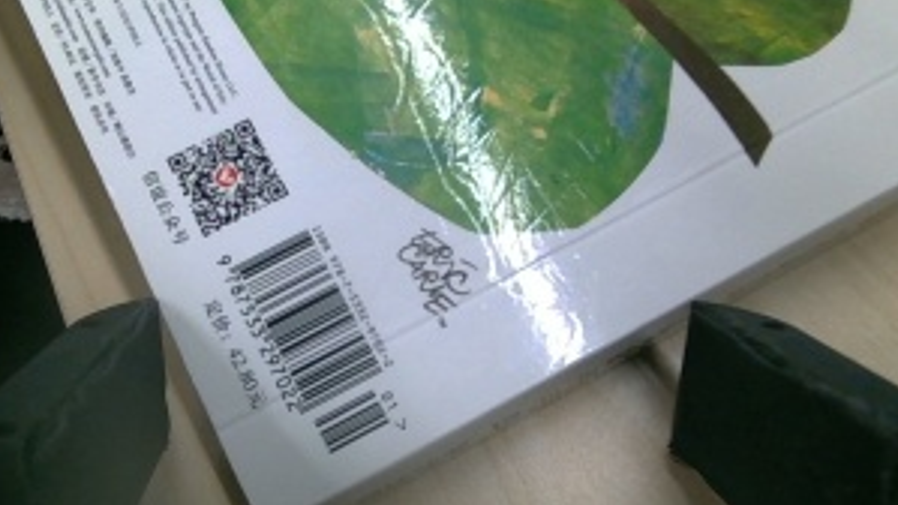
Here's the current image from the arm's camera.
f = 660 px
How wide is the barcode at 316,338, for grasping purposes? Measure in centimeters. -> 1.2cm
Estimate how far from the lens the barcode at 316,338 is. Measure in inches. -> 3.4in
